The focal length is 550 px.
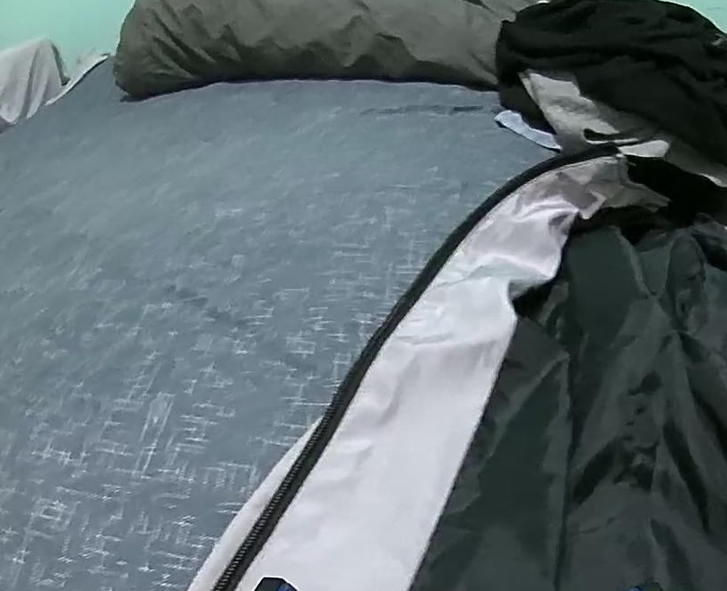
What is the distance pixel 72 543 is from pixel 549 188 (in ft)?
1.092

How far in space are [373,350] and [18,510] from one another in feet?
0.603

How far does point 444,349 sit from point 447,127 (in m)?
0.464

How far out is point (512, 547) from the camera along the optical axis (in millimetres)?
156

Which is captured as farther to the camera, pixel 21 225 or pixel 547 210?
pixel 21 225

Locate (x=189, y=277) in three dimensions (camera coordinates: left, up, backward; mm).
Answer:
(116, 16, -363)

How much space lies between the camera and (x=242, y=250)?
39.1cm

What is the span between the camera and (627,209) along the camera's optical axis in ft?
1.253

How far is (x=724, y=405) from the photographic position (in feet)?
0.594

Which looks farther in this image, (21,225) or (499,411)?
(21,225)

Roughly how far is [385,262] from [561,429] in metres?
0.197

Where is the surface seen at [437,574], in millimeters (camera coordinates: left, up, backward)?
(-22, -87, -158)

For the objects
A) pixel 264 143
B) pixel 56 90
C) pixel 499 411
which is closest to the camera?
pixel 499 411

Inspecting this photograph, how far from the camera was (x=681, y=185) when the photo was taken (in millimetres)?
417

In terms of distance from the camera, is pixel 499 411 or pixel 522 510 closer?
pixel 522 510

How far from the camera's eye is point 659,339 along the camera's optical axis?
20.3cm

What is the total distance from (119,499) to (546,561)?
178 mm

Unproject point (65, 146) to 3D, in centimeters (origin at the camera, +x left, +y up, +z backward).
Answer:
(42.2, 23.4, -69.2)

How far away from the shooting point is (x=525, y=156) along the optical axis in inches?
22.31

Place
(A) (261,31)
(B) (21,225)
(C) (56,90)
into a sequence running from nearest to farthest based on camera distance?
(B) (21,225), (A) (261,31), (C) (56,90)

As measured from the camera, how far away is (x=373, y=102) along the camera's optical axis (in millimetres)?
727

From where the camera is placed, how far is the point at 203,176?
1.726 ft

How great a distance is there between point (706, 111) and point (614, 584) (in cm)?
54.0
